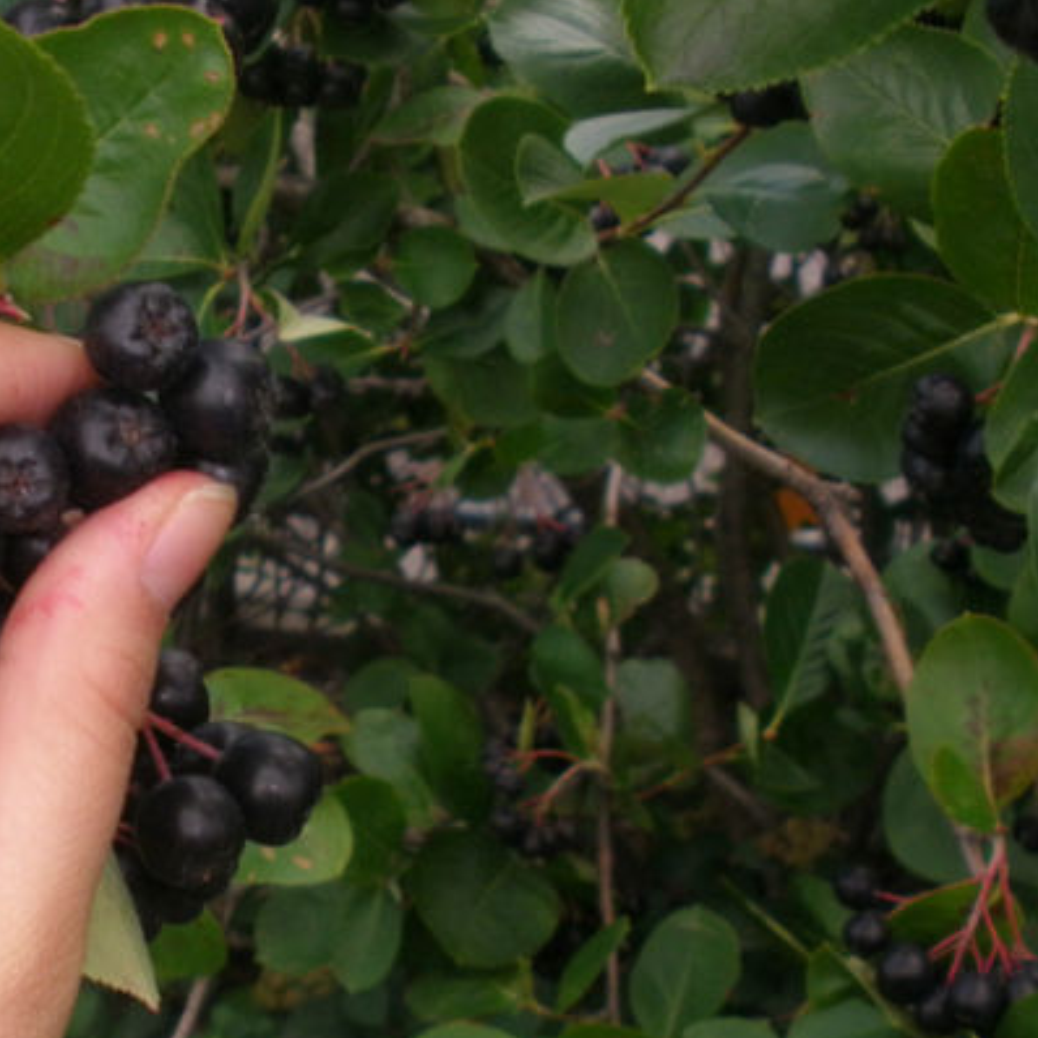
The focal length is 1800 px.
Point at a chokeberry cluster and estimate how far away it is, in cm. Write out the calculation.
Location: (11, 528)
Endpoints: (95, 303), (163, 924)
Size in pixels = √((163 - 95)² + (924 - 303)²) = 625 px
Real size ≈ 7.6 cm
Depth = focal length · real size / size in pixels = 1800 · 7.6 / 625 = 21.9 cm
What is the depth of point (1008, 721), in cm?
31.6
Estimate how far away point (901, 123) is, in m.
0.267
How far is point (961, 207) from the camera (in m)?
0.257
